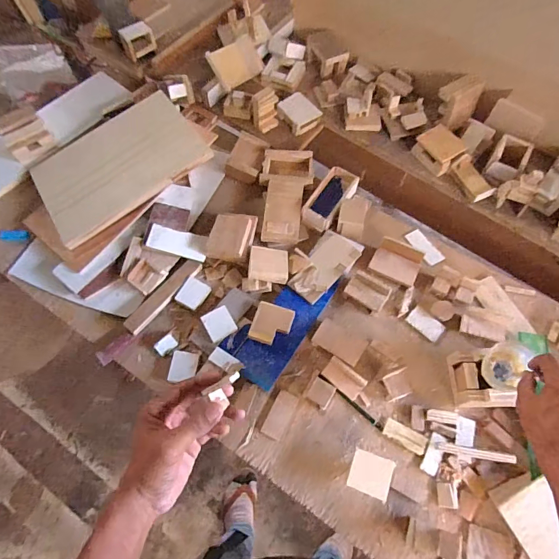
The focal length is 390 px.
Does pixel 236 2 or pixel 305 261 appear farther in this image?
pixel 236 2

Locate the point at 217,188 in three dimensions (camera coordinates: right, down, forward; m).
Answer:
(-0.128, -0.187, 0.790)

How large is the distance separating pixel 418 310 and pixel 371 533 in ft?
1.168

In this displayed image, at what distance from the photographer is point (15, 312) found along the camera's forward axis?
1.432 metres

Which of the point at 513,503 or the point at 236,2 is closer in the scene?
the point at 513,503

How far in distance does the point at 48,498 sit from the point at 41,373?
410 mm

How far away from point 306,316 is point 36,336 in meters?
1.212

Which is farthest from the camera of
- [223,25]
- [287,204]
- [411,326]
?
[223,25]

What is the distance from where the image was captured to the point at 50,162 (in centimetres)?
77.4

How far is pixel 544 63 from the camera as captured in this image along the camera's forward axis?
0.792 metres

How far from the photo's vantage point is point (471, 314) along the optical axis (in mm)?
663

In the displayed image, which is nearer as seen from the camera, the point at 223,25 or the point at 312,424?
the point at 312,424

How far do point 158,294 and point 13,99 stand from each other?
4.921 feet

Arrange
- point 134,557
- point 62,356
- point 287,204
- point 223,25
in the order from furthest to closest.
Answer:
point 62,356
point 223,25
point 287,204
point 134,557

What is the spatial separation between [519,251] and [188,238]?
79.1 centimetres

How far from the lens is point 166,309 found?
0.684 meters

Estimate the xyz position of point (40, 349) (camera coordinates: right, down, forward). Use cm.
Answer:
(-87.5, 25.7, 141.3)

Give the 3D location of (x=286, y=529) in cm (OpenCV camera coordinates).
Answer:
(2.1, 77.6, 119.5)

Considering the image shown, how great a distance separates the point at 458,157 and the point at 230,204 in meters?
0.463

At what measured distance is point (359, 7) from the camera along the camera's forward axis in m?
0.888

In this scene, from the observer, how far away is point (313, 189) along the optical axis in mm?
763

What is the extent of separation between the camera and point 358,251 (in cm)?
71.4

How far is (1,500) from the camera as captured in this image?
4.011 ft
